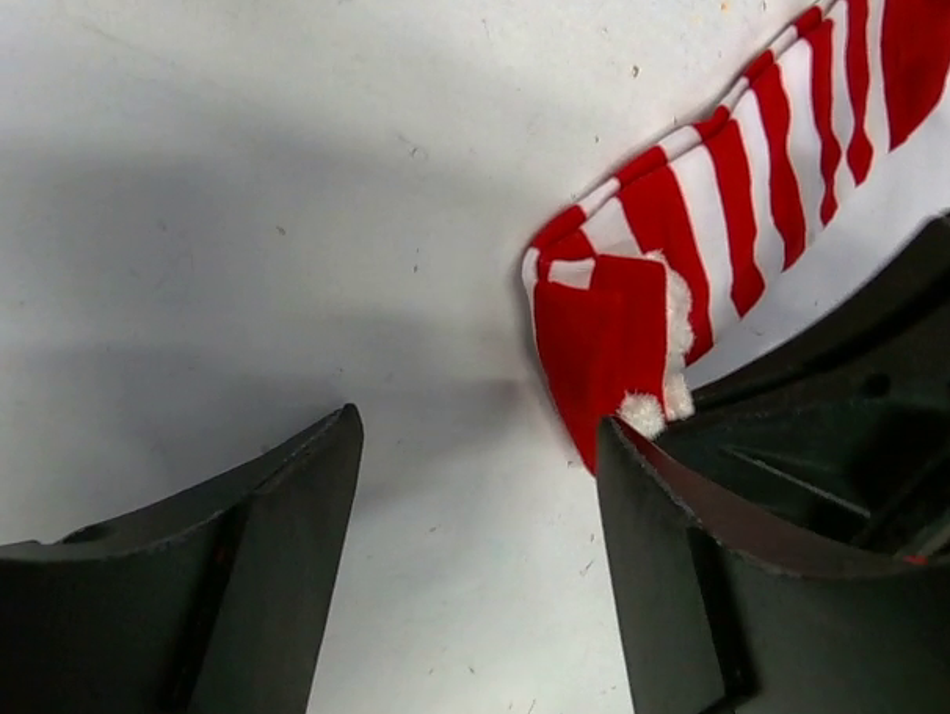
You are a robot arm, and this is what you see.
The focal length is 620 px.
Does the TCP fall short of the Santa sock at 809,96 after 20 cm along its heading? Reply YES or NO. NO.
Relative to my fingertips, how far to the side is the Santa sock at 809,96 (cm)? 12.2 to the right
